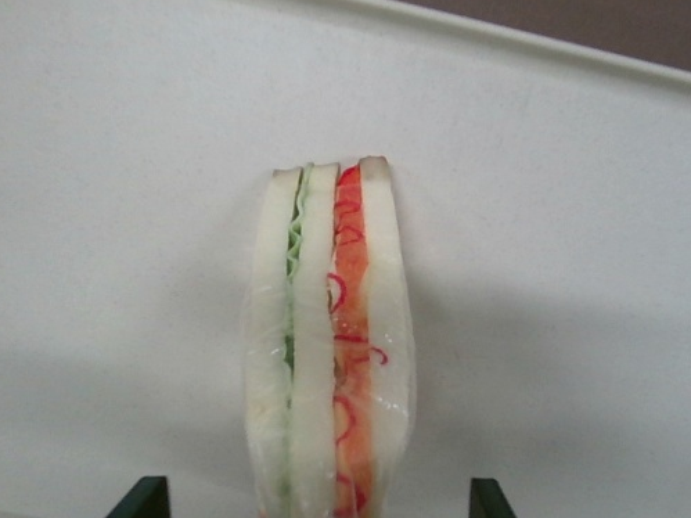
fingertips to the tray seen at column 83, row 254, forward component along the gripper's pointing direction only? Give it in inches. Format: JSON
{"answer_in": 2.9}

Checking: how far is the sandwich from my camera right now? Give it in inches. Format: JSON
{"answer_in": 6.2}

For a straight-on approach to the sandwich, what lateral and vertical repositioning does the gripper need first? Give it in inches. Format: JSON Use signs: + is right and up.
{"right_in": 0.0, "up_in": 1.2}

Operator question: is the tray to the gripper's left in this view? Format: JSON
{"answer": true}

